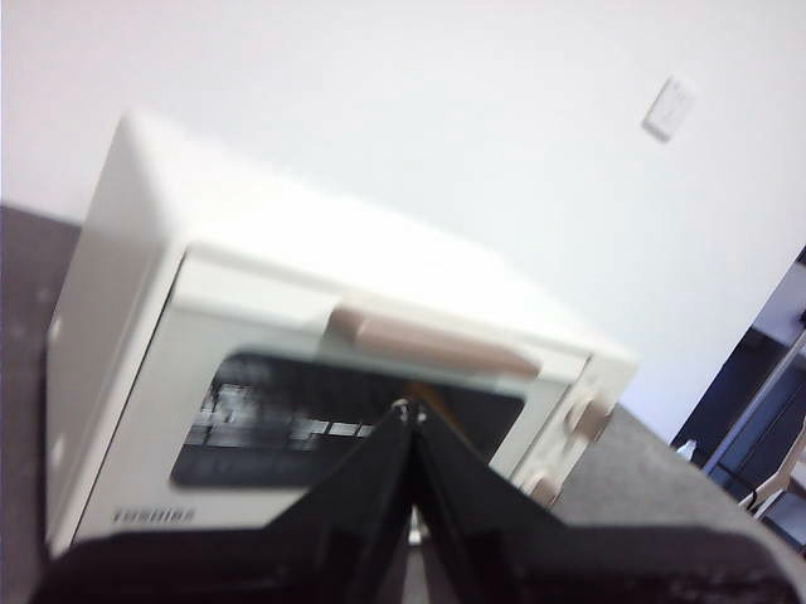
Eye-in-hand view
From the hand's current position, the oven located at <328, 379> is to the left.
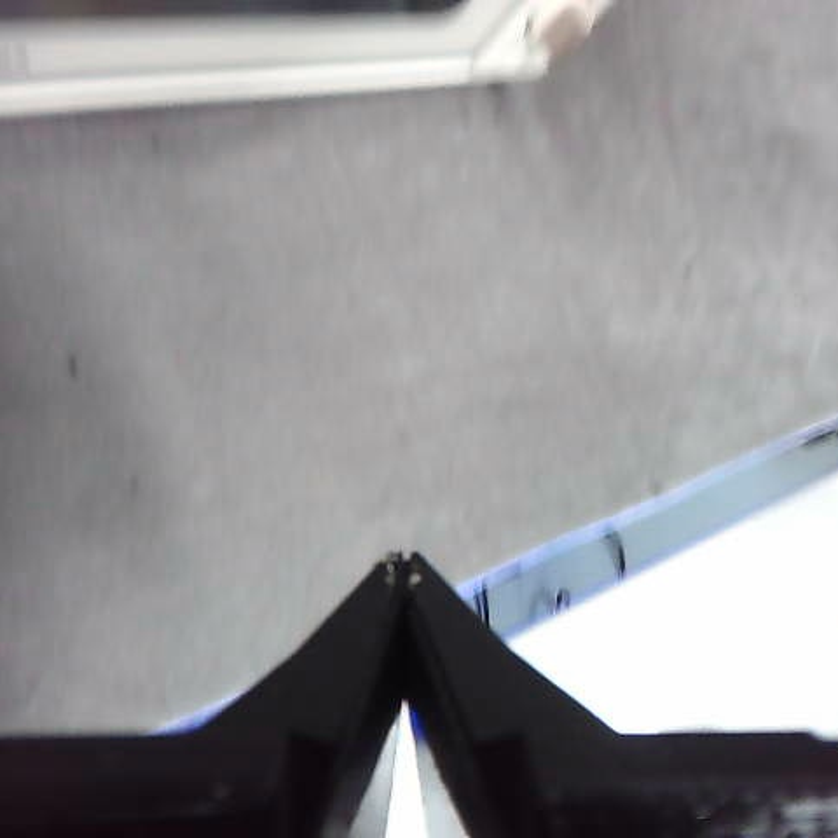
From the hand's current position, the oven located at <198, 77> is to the left.
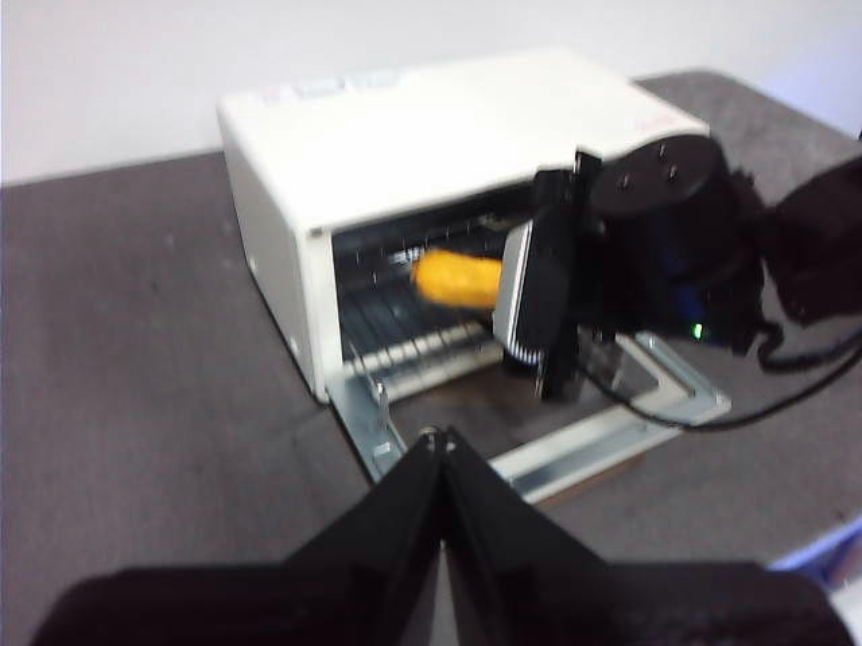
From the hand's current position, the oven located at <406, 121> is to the left.
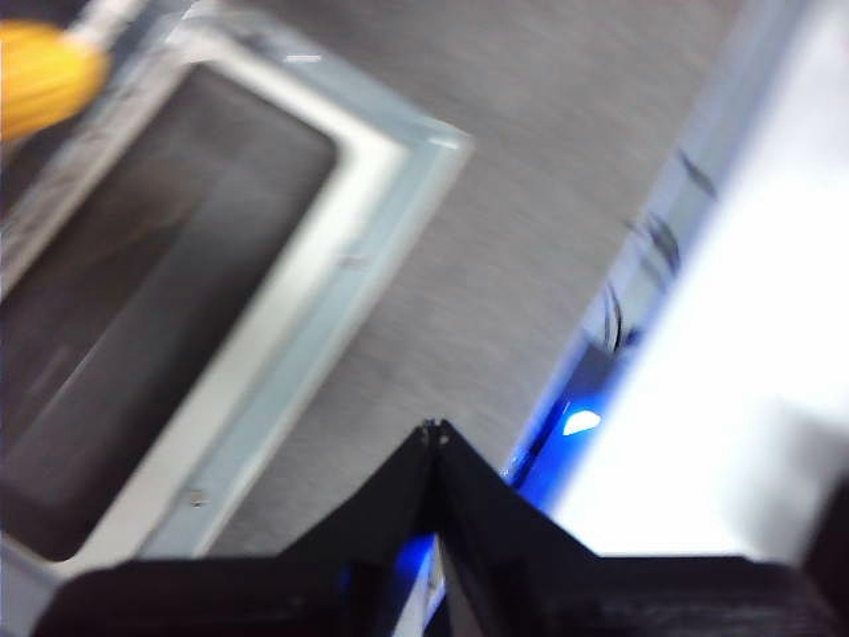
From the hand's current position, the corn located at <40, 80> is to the left.
